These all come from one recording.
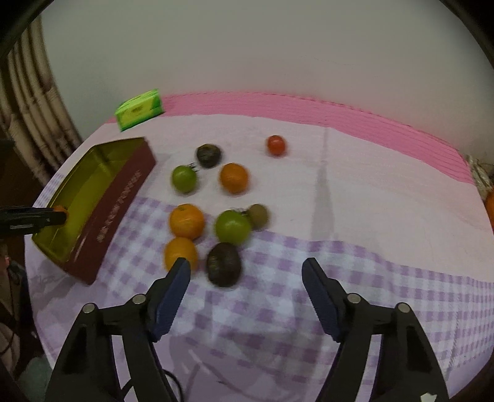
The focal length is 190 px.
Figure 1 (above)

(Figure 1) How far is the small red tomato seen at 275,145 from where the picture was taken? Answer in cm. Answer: 26.0
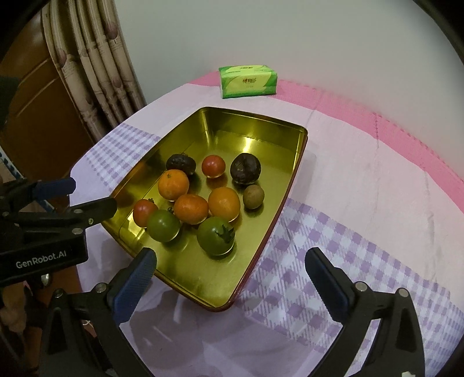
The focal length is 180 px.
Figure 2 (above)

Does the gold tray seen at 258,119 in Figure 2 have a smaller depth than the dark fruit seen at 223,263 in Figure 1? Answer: No
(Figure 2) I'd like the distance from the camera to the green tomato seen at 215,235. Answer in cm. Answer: 15.9
